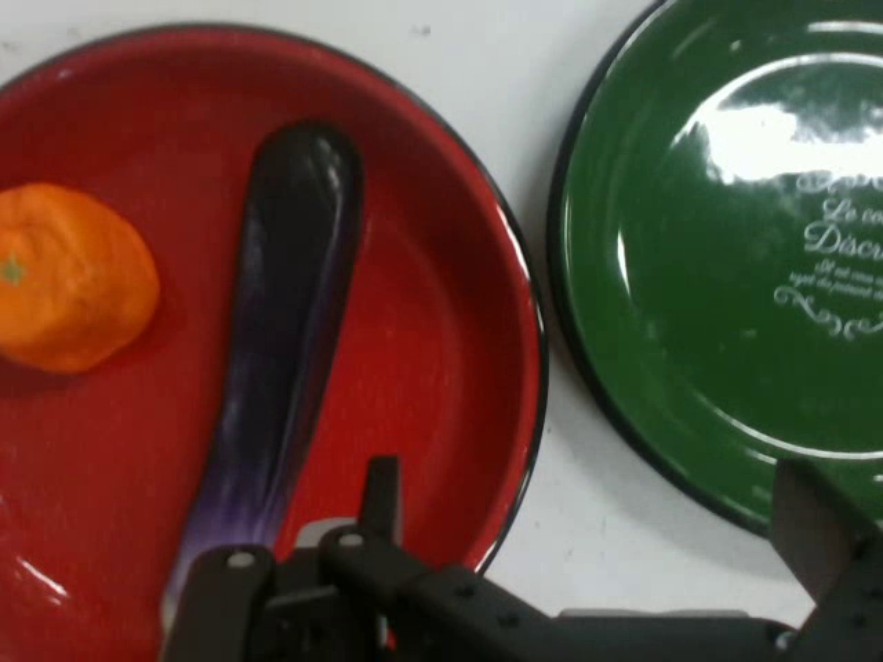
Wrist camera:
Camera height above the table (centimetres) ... 32
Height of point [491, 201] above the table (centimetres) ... 4
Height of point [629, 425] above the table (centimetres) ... 2
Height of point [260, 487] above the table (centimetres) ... 3
